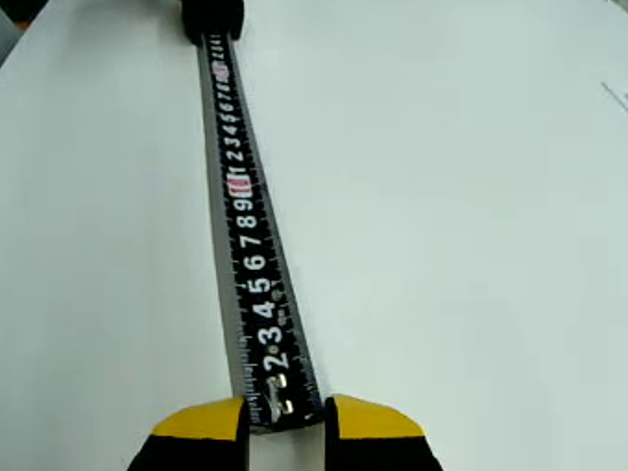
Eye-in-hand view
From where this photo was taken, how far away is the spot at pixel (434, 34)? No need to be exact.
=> The spot at pixel (434, 34) sits about 12 in away.
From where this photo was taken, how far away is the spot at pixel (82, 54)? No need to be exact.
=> The spot at pixel (82, 54) sits about 10 in away.
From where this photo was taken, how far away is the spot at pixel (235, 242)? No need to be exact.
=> The spot at pixel (235, 242) sits about 6 in away.
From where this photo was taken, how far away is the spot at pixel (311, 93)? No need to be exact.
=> The spot at pixel (311, 93) sits about 9 in away.
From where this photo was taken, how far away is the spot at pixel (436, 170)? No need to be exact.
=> The spot at pixel (436, 170) sits about 8 in away.
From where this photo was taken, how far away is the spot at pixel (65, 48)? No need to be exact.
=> The spot at pixel (65, 48) sits about 10 in away.
